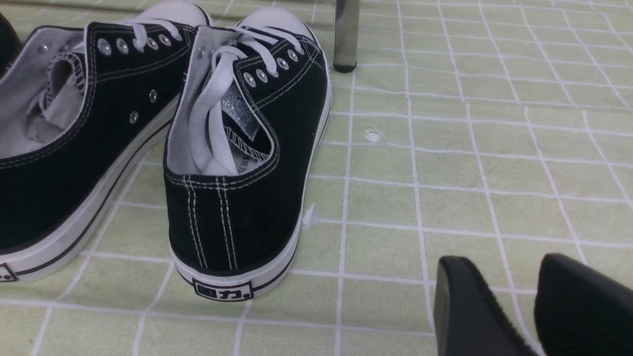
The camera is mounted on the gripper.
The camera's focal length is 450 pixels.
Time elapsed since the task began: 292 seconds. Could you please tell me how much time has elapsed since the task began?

292 seconds have elapsed since the task began.

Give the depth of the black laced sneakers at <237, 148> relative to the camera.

254mm

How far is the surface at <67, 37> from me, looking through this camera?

295mm

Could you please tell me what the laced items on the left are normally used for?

They are normally worn on the feet for walking and everyday activities.

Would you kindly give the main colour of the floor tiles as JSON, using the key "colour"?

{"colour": "light green"}

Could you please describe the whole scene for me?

A pair of black sneakers with pale laces and white soles sits on a tiled floor. A metal leg stands on the floor behind them. The dark tips of a gripper are visible at the lower right.

